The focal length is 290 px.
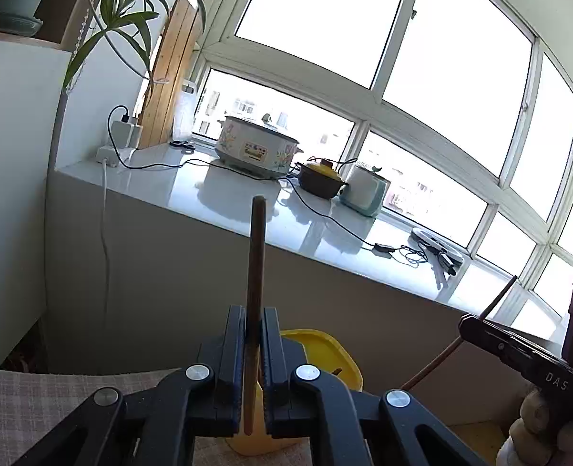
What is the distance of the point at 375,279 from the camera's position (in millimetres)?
487

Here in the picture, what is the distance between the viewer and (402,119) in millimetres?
1104

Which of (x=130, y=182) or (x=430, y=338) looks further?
(x=430, y=338)

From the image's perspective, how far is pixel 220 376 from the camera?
77 mm

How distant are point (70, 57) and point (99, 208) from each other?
24.9 cm

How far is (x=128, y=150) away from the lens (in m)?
0.527

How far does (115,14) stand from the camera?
0.154 m

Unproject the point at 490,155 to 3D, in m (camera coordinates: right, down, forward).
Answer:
(1.075, -0.402, 1.228)

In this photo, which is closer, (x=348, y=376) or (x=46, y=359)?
(x=348, y=376)

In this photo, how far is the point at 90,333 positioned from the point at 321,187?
31.34 inches

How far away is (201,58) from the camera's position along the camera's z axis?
0.925 meters

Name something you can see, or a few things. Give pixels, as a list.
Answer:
- chopstick [255, 273]

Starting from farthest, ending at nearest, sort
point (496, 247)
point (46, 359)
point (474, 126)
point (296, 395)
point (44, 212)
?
point (496, 247) > point (474, 126) > point (46, 359) > point (44, 212) > point (296, 395)

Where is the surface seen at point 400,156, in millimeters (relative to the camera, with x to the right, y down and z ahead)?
(501, -330, 1192)

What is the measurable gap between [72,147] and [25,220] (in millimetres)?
152

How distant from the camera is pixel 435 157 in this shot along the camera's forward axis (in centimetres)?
117.7

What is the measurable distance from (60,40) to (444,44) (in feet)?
4.655

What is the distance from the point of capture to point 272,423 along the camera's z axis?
6.6 cm
